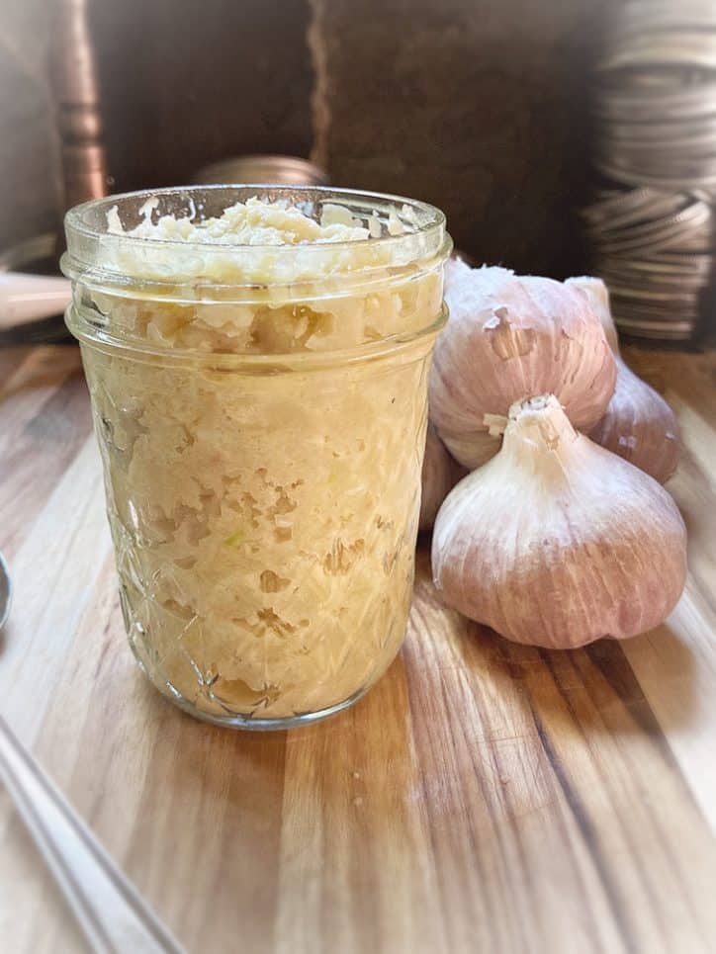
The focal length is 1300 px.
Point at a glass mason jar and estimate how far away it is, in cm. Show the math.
Position in the image: (260, 439)
Opposite edges: (248, 186), (276, 724)
Apparent size = √((276 - 248)² + (724 - 186)²) = 539 px
Physical size ≈ 9.4 cm
Depth = focal length · physical size / apparent size = 1300 · 9.4 / 539 = 22.7 cm
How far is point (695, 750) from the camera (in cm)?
24.2
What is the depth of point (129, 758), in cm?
23.9
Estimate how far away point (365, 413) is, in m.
0.23
